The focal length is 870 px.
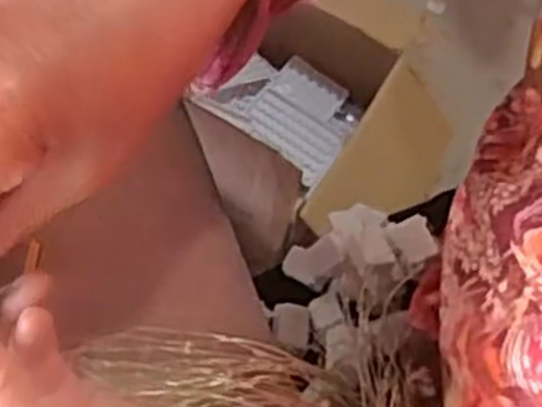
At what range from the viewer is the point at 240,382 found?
335 millimetres

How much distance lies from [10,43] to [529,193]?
0.562 ft

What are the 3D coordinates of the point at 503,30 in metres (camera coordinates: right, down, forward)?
(0.343, -0.261, 1.338)

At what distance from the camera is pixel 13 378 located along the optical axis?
0.249 m

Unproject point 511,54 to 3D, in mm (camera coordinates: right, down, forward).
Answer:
(355, -224, 1341)

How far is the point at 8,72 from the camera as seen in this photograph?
0.204 metres

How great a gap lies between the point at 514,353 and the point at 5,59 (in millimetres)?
181

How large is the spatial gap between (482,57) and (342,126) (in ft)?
0.935

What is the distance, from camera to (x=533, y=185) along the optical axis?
292mm

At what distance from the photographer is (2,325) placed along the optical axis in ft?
0.840

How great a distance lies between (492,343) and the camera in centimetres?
30.6

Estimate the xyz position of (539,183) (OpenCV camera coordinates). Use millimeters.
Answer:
(84, -7, 290)

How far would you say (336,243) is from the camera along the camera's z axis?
504 mm

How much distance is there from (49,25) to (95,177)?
45 millimetres

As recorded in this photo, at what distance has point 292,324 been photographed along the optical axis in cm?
51.0

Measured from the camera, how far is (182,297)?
0.356 m
